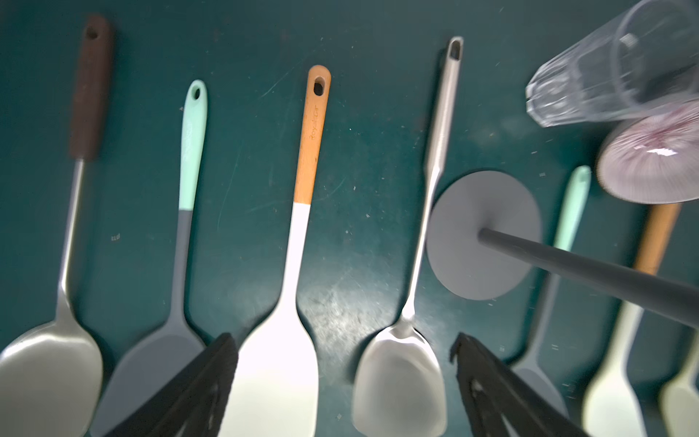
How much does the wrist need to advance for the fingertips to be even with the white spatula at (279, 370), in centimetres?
9.7 centimetres.
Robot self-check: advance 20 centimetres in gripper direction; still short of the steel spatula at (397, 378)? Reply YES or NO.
NO.
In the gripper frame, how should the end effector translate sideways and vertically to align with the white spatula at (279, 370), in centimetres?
Left by 7.0 centimetres / down by 17.1 centimetres.
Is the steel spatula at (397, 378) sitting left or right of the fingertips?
Right.
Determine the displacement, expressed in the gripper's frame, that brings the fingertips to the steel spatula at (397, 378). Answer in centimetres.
Right by 6.0 centimetres / down by 20.2 centimetres / forward by 10.9 centimetres.
